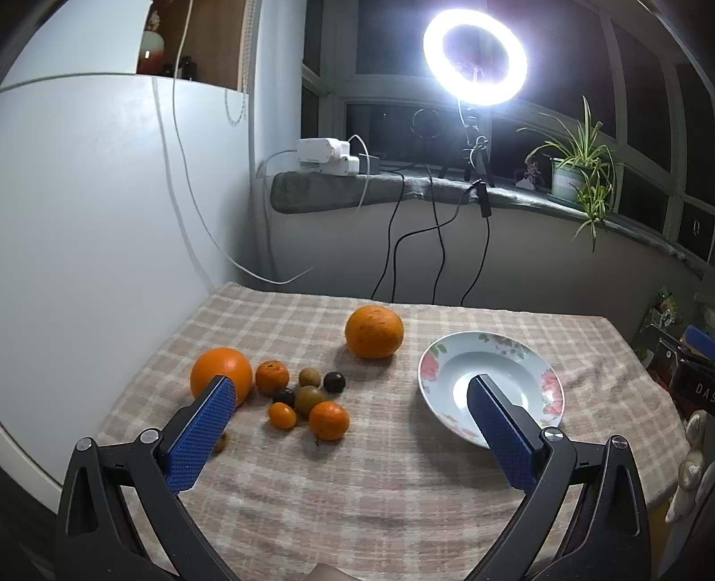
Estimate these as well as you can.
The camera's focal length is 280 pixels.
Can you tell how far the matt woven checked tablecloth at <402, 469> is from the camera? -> 20.3 cm
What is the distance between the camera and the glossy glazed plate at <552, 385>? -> 24.3 cm
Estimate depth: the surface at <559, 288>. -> 52.0 cm
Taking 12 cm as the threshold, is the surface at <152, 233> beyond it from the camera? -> Yes
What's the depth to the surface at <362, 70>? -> 93.1 cm
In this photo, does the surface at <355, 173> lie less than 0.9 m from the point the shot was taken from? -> Yes
